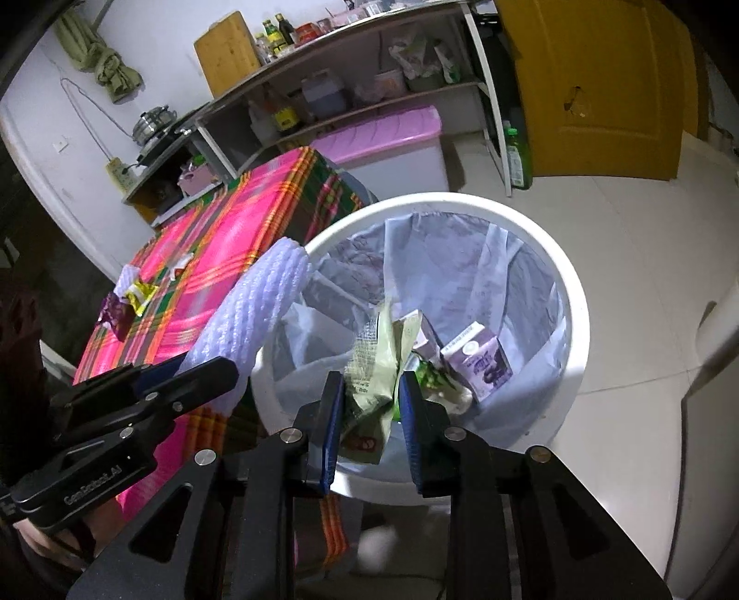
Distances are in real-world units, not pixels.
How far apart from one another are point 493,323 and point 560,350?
5.26 inches

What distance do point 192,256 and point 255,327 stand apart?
10.32 inches

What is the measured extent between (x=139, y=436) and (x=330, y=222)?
0.384m

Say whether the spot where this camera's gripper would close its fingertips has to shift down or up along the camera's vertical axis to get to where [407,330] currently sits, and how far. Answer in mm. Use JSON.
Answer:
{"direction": "up", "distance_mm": 27}

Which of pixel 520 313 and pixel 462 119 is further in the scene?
pixel 462 119

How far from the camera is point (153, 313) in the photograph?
291 millimetres

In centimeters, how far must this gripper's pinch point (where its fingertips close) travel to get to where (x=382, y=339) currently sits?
2.4

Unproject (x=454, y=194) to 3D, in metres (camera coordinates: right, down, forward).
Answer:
(0.077, -0.103, 0.230)

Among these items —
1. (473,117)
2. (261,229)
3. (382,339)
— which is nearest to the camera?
(382,339)

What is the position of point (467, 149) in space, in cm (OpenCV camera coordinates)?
(48.1, -77.5, 115.2)

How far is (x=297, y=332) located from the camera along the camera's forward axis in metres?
0.243

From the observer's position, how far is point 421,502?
0.373 feet

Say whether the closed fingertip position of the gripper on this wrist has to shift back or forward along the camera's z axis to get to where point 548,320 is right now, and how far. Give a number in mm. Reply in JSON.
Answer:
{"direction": "forward", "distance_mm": 51}

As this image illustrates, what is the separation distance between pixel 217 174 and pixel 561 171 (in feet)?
4.490

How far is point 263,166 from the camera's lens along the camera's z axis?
1.389ft

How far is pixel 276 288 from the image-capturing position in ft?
0.512

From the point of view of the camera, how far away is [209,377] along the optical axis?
11.9 centimetres

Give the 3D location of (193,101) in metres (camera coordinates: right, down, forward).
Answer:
(-0.950, -1.139, 1.008)

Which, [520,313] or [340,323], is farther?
[340,323]

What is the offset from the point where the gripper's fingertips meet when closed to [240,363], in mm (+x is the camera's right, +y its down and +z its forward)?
(-68, -9, 7)

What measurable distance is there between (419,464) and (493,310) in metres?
0.229

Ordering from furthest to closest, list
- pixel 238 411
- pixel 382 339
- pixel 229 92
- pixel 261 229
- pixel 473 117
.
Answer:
pixel 473 117
pixel 229 92
pixel 261 229
pixel 238 411
pixel 382 339

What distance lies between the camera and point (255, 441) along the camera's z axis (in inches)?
7.54

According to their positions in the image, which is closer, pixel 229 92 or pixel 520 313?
pixel 520 313

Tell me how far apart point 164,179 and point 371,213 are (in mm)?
1498

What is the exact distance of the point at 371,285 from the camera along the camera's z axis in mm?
304

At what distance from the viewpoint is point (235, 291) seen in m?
0.151
